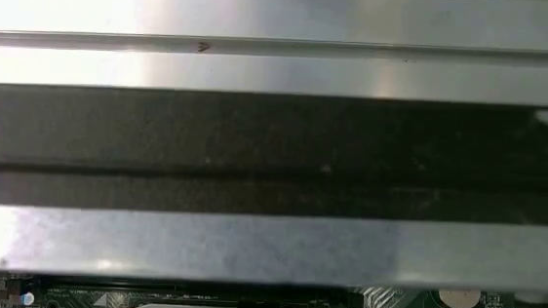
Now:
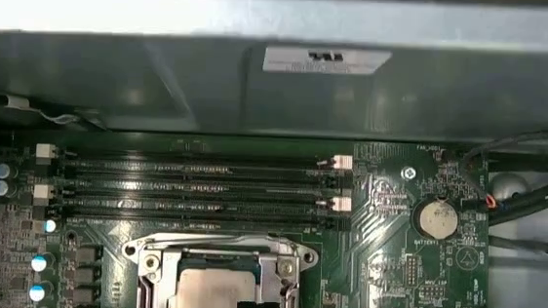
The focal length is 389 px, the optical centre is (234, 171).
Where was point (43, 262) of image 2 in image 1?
out of view
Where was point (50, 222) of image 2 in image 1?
[28, 295]
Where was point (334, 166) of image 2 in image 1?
hidden
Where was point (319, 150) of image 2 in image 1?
hidden
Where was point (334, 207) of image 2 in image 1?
hidden
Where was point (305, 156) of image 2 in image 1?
hidden
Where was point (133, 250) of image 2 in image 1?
out of view
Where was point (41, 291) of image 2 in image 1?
out of view
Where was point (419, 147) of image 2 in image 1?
hidden
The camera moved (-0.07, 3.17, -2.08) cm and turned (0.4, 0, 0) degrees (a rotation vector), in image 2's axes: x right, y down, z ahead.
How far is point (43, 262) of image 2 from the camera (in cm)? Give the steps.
In image 1: out of view, so can't triangulate
Depth ≈ 19.4 cm
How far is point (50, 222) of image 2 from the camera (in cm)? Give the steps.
In image 1: (28, 295)
Lens distortion: small
Corrected for the turn = (28, 295) rotated by (-0.4, 0, 0) degrees = (28, 298)
Disparity in y = 298 - 222 = 76 px
Pixels from centre = 298 - 171 = 127 px
Depth = (focal length × move down - pixels from centre × move ahead) / disparity = (389 × 3.17 - 127 × (-2.08)) / 76 = (1233.13 - (-264.16)) / 76 = 1497.29 / 76 = 19.7 cm
